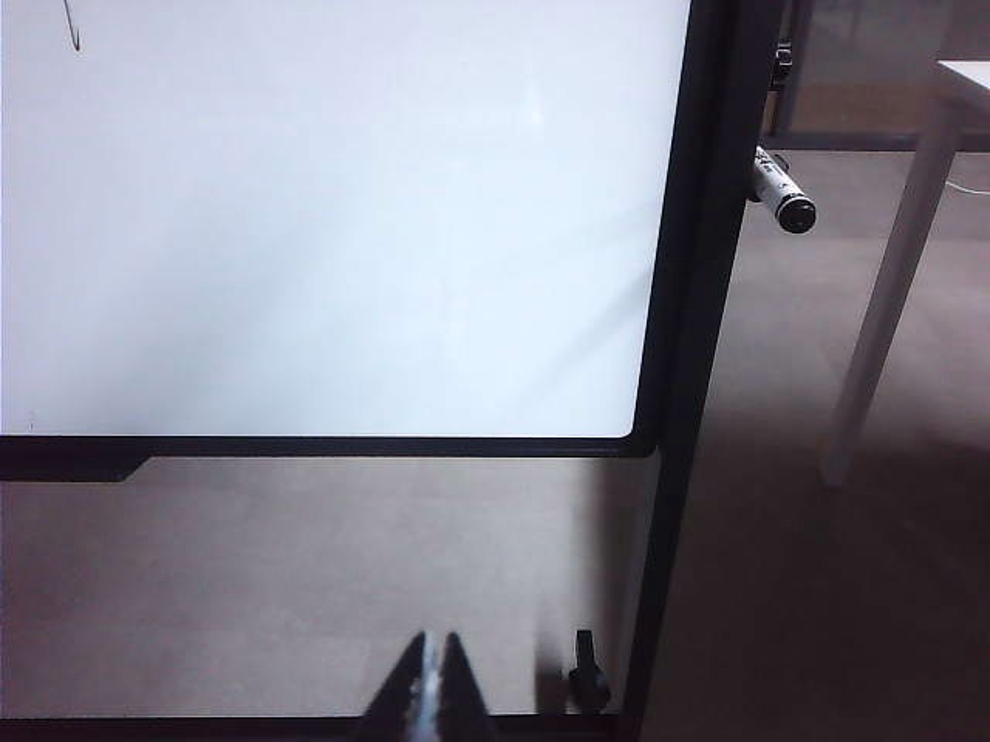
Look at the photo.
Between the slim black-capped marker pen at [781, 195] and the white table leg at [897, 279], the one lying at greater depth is the white table leg.
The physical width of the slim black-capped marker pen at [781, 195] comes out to 1.7cm.
